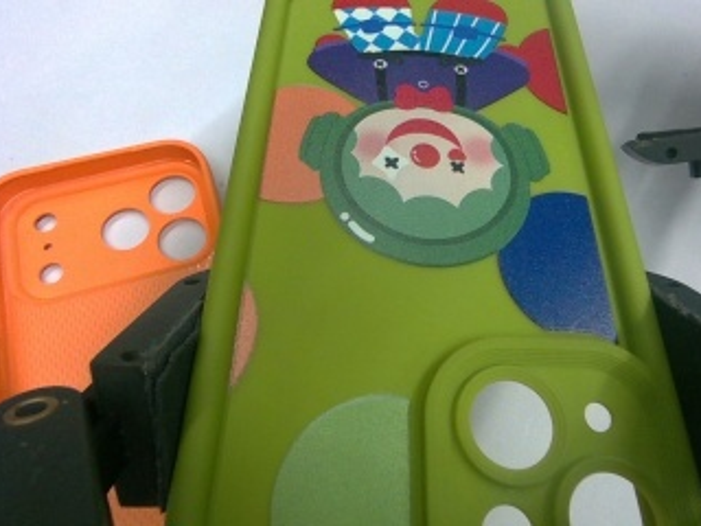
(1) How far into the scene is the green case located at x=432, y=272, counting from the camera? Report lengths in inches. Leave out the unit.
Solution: 2.9
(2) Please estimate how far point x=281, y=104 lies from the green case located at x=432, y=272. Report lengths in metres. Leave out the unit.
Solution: 0.043
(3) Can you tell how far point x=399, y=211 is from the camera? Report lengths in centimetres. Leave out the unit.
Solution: 7.9
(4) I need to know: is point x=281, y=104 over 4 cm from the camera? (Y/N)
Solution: Y
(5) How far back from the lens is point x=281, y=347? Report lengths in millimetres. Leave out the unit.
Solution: 70
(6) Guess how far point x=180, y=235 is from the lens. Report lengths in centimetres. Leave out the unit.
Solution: 17.5
